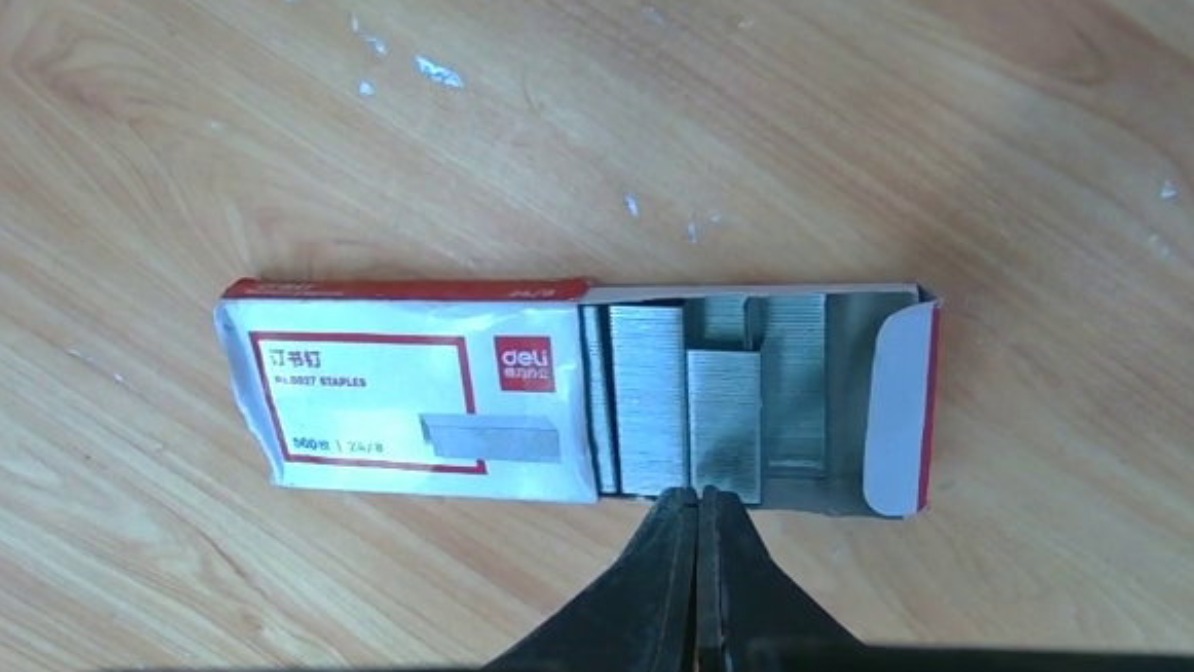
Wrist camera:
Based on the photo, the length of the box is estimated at 124mm.
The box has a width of 39mm.
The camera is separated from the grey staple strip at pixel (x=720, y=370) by 146mm.
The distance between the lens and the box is 154mm.
